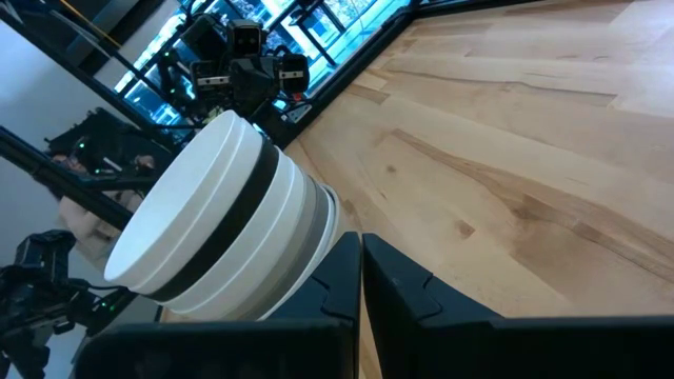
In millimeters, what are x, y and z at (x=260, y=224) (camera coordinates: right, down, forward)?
(-52, 25, 241)

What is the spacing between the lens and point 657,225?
0.609ft

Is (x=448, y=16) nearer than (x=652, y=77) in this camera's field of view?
No

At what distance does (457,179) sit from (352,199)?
0.452 feet

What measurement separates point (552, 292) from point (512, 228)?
5.5cm

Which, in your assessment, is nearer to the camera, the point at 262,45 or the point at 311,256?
the point at 311,256

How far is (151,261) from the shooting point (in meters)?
0.21

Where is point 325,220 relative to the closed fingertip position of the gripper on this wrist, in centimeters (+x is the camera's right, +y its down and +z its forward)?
(-1.7, 0.7, 17.1)

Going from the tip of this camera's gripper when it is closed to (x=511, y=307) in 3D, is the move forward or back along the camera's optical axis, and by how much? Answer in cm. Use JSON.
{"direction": "forward", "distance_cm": 10.0}

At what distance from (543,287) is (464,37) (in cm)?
40.9

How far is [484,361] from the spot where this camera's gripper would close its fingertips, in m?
0.07

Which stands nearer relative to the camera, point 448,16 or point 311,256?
point 311,256

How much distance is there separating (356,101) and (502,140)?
0.36 metres

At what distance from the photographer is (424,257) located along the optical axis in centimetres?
28.0

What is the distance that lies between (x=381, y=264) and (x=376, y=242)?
1.3 centimetres

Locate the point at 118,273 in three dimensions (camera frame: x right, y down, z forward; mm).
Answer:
(-141, 55, 223)

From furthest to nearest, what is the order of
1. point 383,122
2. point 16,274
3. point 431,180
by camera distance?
point 16,274, point 383,122, point 431,180

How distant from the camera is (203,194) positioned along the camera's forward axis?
21.4cm

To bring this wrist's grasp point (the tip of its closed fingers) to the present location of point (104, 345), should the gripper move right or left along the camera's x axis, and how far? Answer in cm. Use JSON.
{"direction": "left", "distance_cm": 3.4}

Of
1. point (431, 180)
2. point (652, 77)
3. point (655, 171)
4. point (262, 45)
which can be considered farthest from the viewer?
point (262, 45)

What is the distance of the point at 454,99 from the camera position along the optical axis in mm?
407

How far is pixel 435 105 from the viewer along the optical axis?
0.43 m

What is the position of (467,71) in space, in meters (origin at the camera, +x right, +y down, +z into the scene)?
(0.166, -0.148, 0.429)

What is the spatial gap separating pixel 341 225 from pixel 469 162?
0.13 metres

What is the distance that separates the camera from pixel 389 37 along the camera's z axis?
720 millimetres

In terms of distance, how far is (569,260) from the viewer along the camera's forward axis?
204 mm

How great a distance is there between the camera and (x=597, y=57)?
29.4 cm
